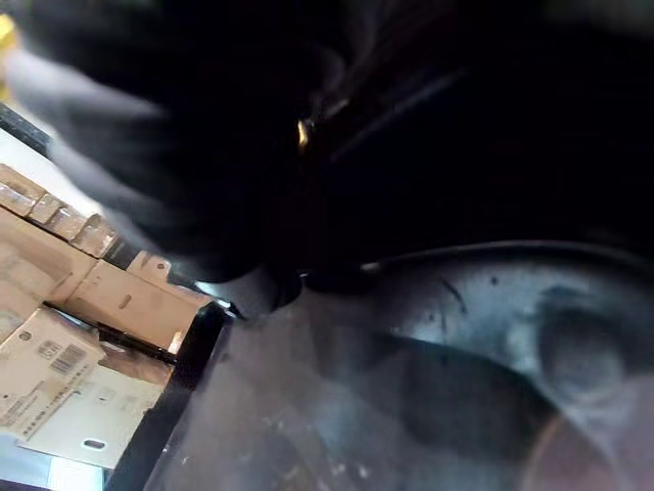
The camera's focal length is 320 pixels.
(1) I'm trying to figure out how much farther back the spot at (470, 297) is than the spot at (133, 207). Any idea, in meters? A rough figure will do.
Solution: Approximately 0.03 m
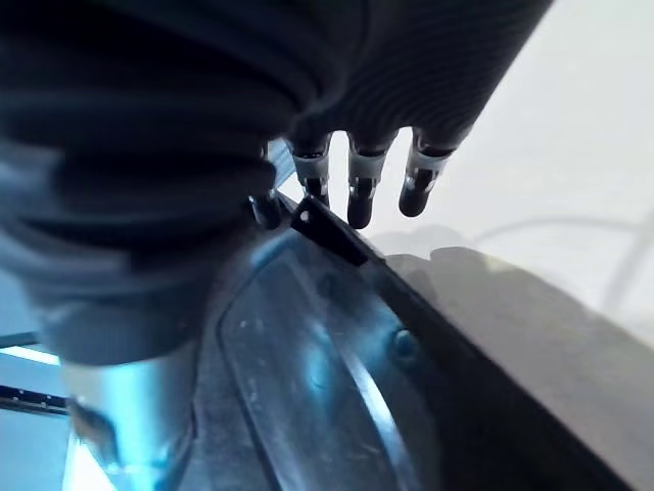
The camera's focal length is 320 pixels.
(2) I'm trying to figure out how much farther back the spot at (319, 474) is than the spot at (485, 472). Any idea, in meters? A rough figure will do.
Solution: Approximately 0.03 m
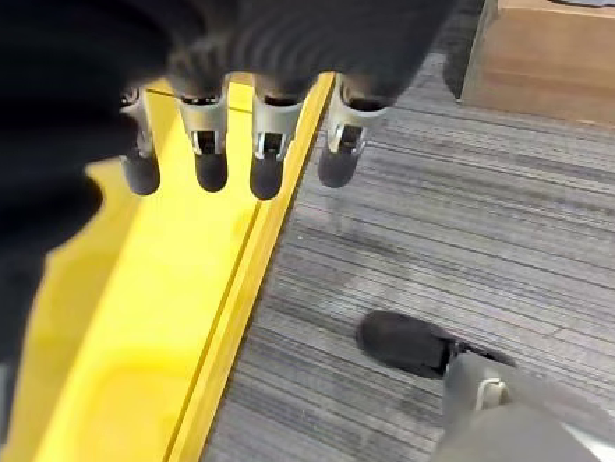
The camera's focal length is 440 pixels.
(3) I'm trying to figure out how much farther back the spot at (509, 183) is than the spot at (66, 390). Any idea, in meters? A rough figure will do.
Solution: Approximately 0.23 m
